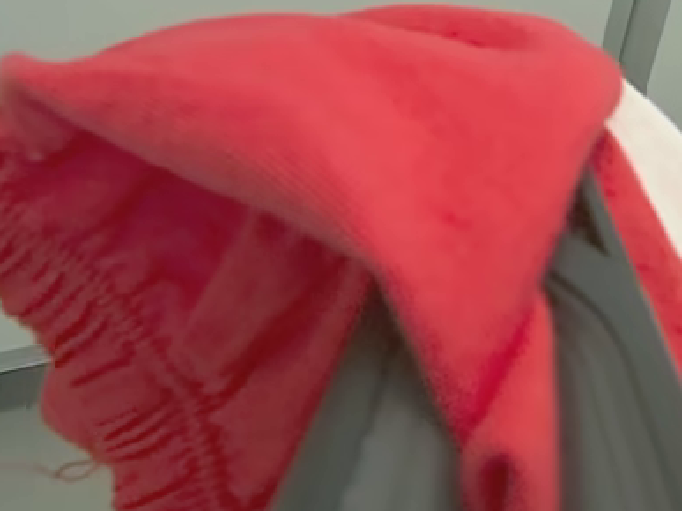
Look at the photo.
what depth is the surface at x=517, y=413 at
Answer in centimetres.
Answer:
6.7 cm
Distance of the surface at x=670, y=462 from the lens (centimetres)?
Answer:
6.3 cm
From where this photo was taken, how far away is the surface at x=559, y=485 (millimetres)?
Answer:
65 mm
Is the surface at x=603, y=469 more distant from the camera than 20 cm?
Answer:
no
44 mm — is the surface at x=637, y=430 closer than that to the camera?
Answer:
no
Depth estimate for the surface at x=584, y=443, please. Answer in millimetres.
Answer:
65 mm
